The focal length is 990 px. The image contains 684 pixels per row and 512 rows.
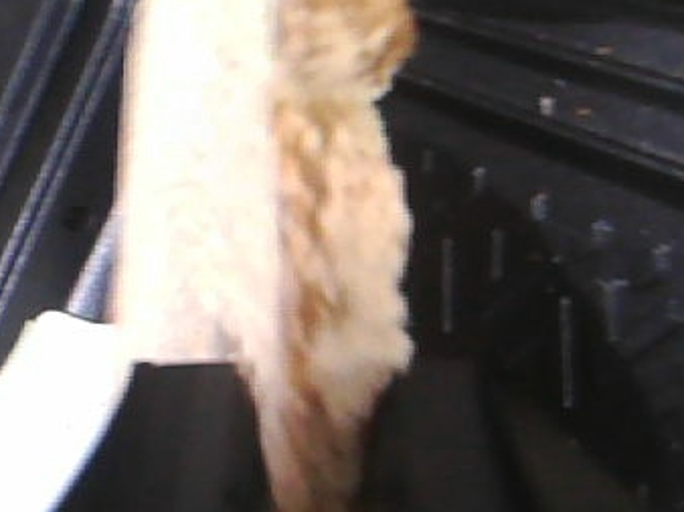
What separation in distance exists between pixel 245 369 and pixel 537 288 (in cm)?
7.0

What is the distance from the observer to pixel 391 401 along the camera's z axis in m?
0.11

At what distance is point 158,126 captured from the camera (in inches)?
5.69

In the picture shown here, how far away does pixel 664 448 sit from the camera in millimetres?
153

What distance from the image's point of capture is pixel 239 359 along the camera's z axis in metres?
0.12

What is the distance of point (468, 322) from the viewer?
178 mm

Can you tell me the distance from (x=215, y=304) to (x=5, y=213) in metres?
0.10

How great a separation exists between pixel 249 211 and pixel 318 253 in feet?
0.04

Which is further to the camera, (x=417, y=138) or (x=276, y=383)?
(x=417, y=138)

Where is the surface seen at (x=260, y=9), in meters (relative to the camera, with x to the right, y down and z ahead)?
(-0.010, -0.030, 0.120)

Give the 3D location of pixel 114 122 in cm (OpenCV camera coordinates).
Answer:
(-5.1, -3.0, 21.9)

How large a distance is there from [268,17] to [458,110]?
0.246 ft

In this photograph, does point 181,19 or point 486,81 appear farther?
point 486,81

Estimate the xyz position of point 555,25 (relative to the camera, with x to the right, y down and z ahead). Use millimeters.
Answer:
(37, -41, 174)

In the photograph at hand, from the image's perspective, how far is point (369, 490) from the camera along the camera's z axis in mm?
117

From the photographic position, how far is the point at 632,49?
0.16 metres

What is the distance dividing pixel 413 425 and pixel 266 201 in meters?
0.03

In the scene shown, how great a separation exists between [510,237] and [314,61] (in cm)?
6.9

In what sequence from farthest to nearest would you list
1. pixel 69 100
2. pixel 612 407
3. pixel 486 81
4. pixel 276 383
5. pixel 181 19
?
pixel 69 100 > pixel 486 81 > pixel 612 407 > pixel 181 19 > pixel 276 383

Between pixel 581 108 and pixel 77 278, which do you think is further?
pixel 77 278

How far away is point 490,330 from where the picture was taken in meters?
0.17

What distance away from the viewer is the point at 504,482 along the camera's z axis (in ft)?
0.34

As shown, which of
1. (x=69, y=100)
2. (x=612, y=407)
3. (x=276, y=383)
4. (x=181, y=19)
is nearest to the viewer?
(x=276, y=383)
